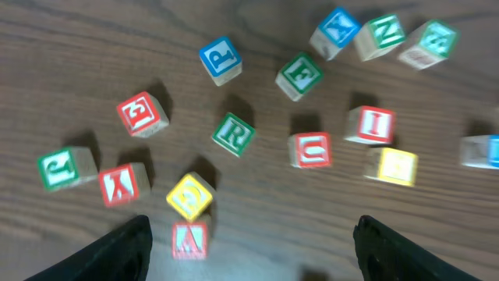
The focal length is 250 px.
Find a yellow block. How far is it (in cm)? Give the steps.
Position in the image: (189, 197)
Edges: (177, 211), (202, 183)
Size in pixels = sqrt((202 - 177)**2 + (211 - 183)**2) = 38 px
Real size ~ 3.2 cm
Depth = focal length * real size / size in pixels = 250 * 3.2 / 38 = 21.1 cm
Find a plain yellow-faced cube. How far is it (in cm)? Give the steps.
Position in the image: (392, 163)
Edges: (388, 181), (394, 149)
Size in pixels = sqrt((394 - 388)**2 + (181 - 149)**2) = 33 px
Real size ~ 3.0 cm
Depth = focal length * real size / size in pixels = 250 * 3.0 / 33 = 22.7 cm
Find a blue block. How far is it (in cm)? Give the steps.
Position in the image: (219, 55)
Edges: (206, 65), (233, 47)
Size in pixels = sqrt((233 - 206)**2 + (65 - 47)**2) = 32 px
Real size ~ 3.0 cm
Depth = focal length * real size / size in pixels = 250 * 3.0 / 32 = 23.4 cm
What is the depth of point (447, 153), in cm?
26.3
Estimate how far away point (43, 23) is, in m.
0.253
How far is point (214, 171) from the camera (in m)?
0.251
